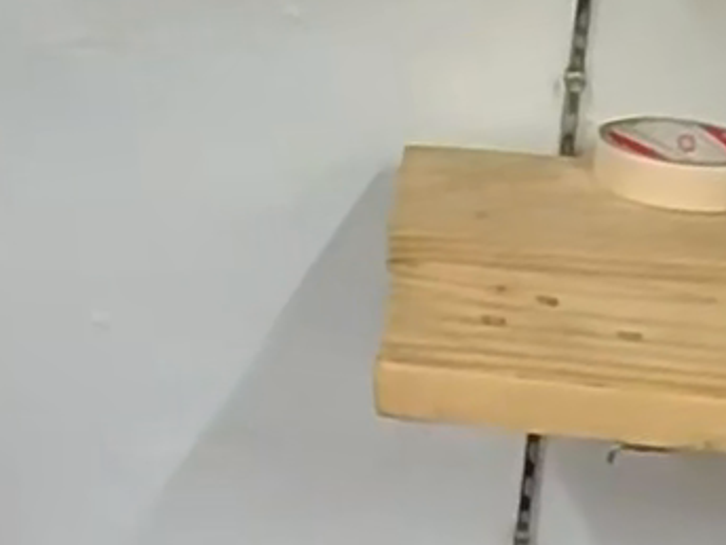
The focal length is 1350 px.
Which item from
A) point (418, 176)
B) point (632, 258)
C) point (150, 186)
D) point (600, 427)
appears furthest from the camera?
point (150, 186)

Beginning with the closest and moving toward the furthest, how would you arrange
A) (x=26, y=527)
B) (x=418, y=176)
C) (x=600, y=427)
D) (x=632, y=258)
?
1. (x=600, y=427)
2. (x=632, y=258)
3. (x=418, y=176)
4. (x=26, y=527)

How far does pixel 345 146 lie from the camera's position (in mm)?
799

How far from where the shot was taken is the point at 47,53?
0.777 metres

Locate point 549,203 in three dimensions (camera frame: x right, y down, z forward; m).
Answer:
(0.093, -0.034, 0.674)

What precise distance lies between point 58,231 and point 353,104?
198 millimetres

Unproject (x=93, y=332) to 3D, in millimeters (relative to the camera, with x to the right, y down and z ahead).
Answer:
(-169, 38, 847)

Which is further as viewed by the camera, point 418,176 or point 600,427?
point 418,176

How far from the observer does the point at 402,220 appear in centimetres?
64.5

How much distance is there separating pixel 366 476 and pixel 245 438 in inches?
3.18

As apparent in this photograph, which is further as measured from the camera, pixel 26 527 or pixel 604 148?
pixel 26 527

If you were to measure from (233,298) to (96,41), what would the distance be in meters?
0.176

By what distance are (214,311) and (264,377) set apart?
55mm

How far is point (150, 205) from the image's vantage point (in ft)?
2.656

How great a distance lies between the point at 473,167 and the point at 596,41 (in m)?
0.111

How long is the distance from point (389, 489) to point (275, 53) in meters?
0.291

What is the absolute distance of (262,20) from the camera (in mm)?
778

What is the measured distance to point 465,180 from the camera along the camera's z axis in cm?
69.7

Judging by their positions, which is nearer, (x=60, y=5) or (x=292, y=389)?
(x=60, y=5)

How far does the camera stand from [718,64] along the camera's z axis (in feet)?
2.482

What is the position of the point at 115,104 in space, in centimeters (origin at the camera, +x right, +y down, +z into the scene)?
(-14.6, -9.9, 78.8)

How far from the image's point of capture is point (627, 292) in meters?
0.570

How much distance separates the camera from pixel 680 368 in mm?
510
